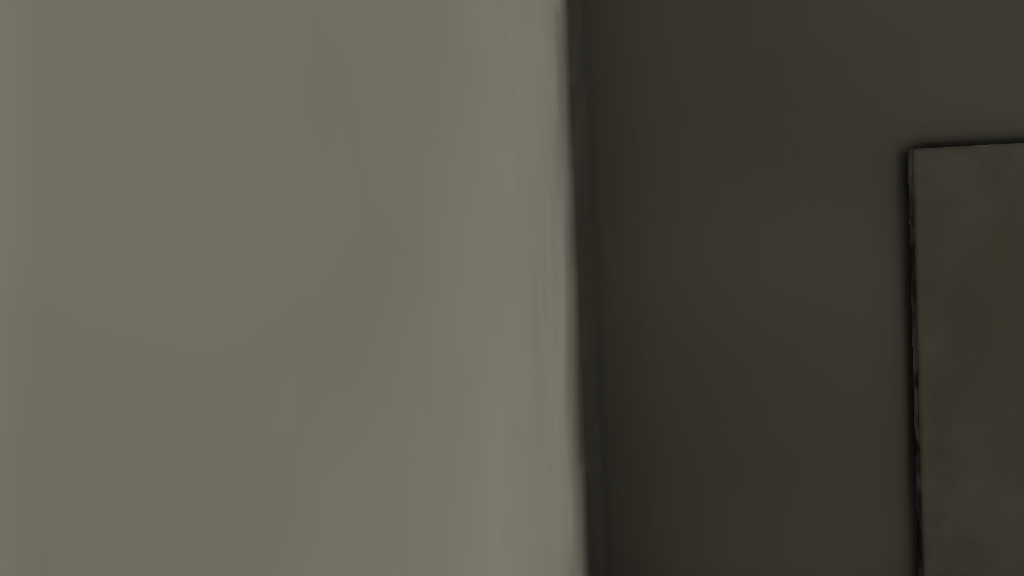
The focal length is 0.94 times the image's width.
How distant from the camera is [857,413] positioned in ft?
1.60

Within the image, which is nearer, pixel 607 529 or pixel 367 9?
pixel 367 9

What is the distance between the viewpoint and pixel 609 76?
0.49m

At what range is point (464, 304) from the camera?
126mm

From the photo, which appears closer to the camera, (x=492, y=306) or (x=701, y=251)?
(x=492, y=306)

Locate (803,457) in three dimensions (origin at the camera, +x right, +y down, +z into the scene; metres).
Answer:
(0.148, 0.086, 0.490)

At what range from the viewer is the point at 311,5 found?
0.215 feet

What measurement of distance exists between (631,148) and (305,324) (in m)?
0.44

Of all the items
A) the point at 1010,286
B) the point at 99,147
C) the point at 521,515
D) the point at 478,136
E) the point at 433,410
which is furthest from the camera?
the point at 1010,286

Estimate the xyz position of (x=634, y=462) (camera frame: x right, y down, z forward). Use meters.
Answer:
(0.063, 0.090, 0.500)

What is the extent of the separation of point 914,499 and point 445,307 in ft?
1.45

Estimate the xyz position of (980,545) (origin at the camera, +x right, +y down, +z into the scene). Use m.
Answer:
(0.230, 0.126, 0.474)

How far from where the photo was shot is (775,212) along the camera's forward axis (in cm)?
48.6

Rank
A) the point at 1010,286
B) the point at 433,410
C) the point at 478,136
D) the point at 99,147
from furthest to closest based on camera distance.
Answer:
the point at 1010,286
the point at 478,136
the point at 433,410
the point at 99,147

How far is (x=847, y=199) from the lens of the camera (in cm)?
48.2

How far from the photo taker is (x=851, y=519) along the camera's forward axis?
0.49 m

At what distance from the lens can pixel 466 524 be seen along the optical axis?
121mm

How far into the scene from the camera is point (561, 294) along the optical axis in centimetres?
35.0

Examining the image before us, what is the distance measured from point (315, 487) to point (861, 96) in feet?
1.54

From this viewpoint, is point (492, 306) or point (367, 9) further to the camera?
point (492, 306)

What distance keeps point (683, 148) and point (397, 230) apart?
417 millimetres

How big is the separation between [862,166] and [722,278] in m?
0.09

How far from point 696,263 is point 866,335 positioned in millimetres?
92
